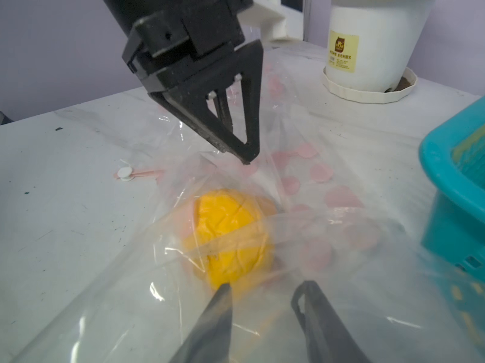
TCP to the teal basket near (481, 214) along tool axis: 0.5 centimeters
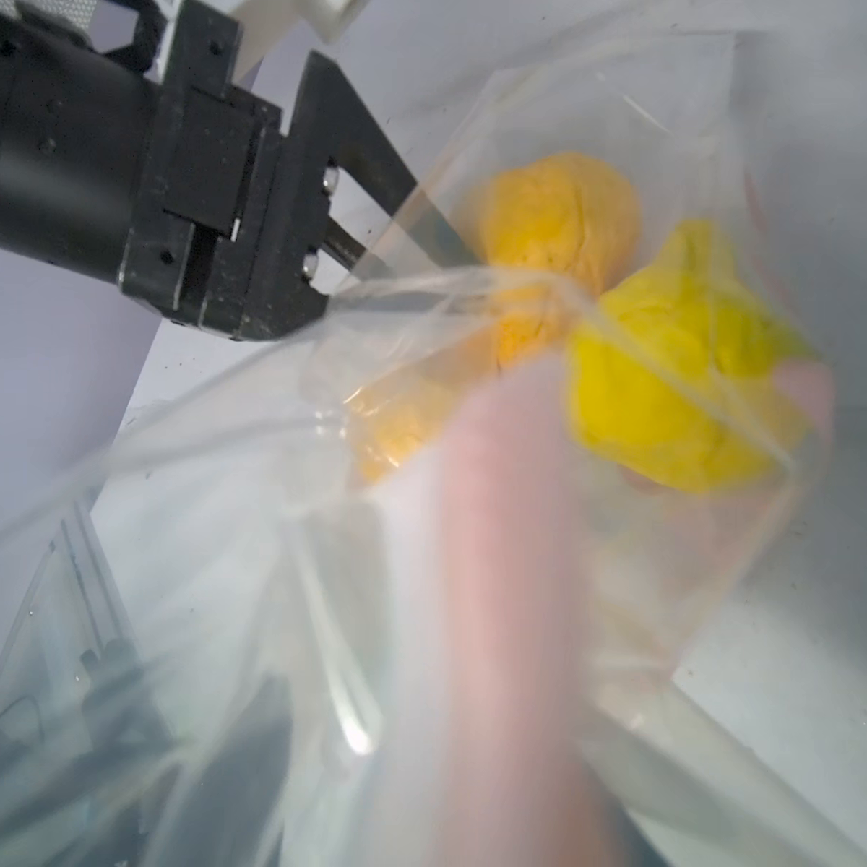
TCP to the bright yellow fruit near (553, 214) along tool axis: 10.8 centimeters
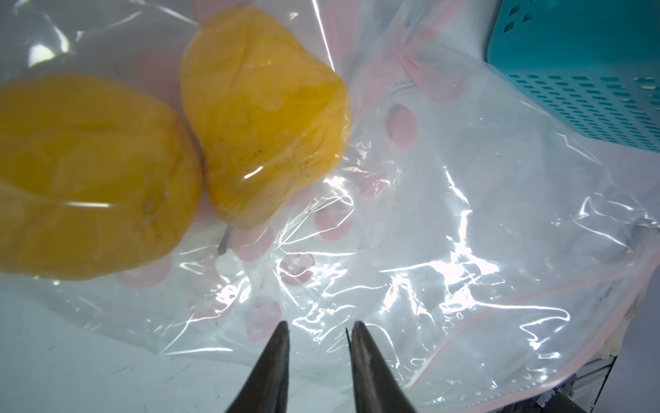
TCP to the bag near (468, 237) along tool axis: 13.0 centimeters
